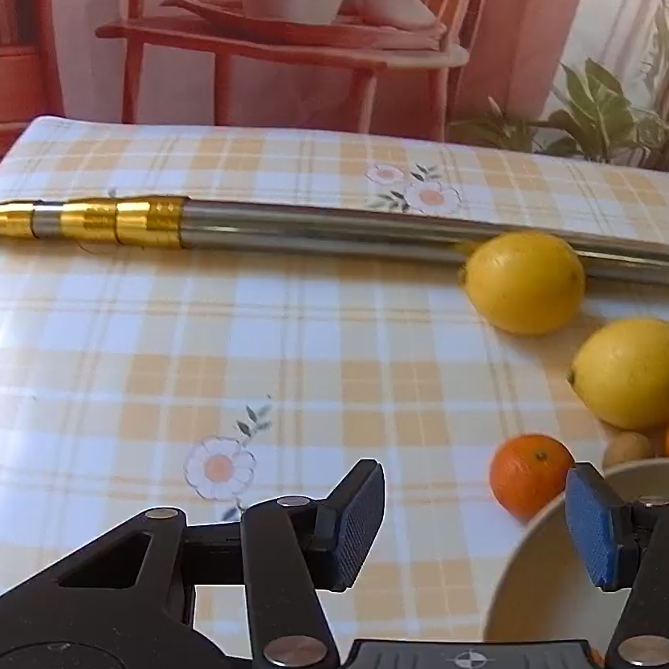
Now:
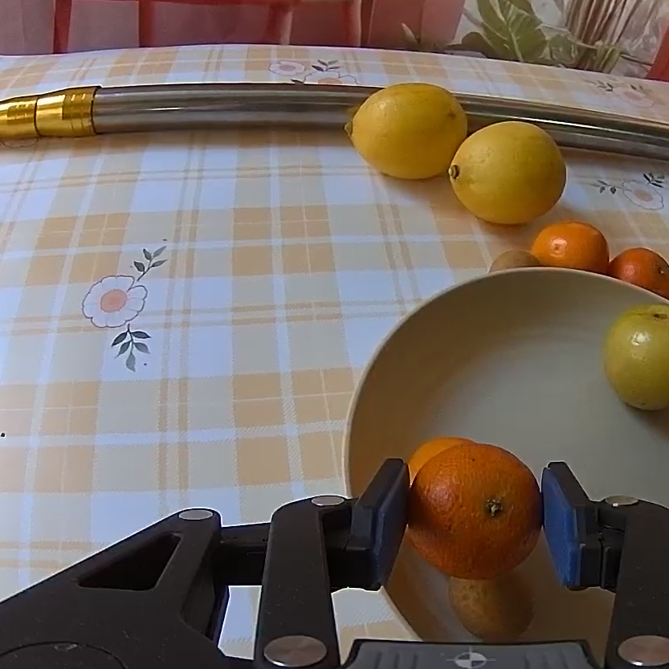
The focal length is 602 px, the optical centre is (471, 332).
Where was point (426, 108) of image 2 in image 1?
[548, 268]
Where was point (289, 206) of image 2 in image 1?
[398, 361]
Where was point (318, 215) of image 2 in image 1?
[430, 375]
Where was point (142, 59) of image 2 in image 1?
[227, 148]
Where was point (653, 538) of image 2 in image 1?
on the gripper
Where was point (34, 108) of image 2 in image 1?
[114, 214]
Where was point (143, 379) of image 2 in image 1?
hidden
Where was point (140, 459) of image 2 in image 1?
hidden
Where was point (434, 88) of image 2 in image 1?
[552, 234]
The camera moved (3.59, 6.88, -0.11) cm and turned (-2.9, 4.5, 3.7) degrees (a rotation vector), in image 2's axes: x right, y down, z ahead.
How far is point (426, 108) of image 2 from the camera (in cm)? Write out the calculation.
Same point in image 1: (548, 268)
Lens distortion: too large to triangulate
Depth by eye: about 29.8 cm
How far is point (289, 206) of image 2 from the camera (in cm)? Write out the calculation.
Same point in image 1: (398, 361)
Lens distortion: too large to triangulate
Depth by eye: about 29.9 cm
